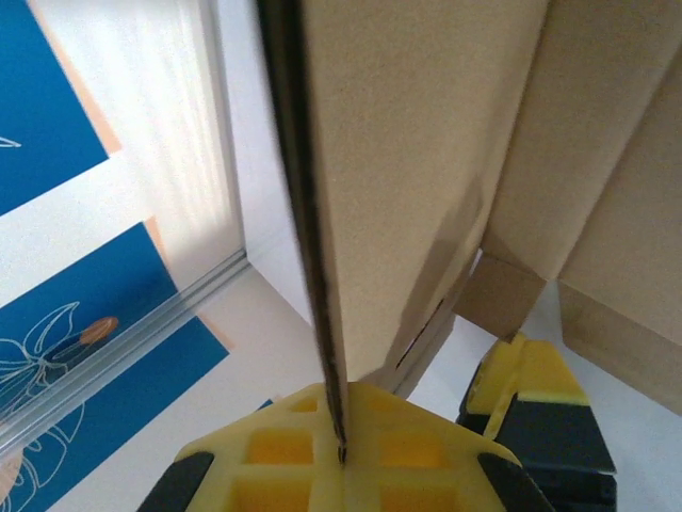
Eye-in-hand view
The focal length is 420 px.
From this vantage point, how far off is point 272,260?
Approximately 0.670 metres.
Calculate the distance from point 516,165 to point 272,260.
Approximately 0.490 metres.
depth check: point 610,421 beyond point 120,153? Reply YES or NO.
NO.
